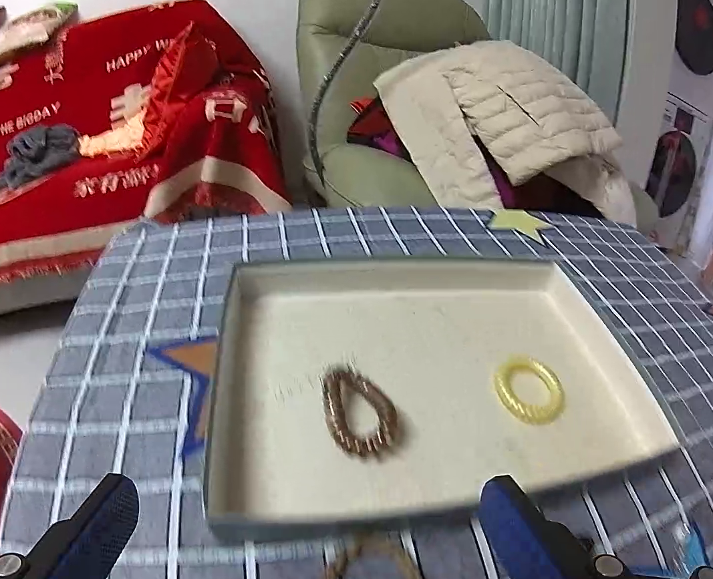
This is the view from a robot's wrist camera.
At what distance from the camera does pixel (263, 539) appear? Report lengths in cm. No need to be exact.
about 17 centimeters
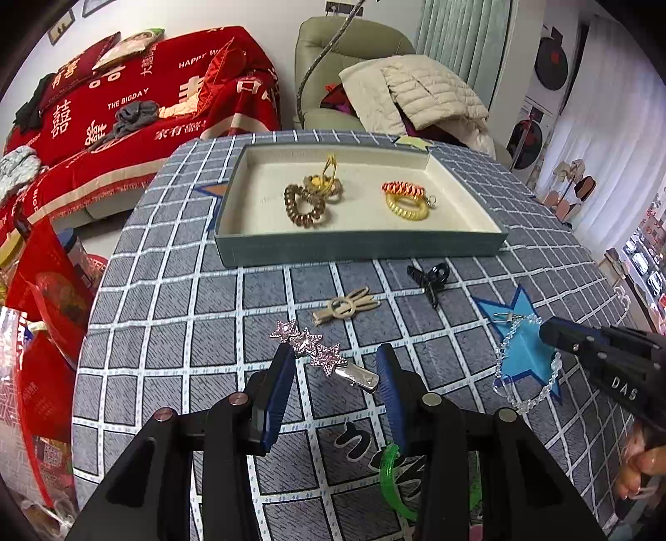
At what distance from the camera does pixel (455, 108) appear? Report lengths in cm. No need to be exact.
about 58 centimeters
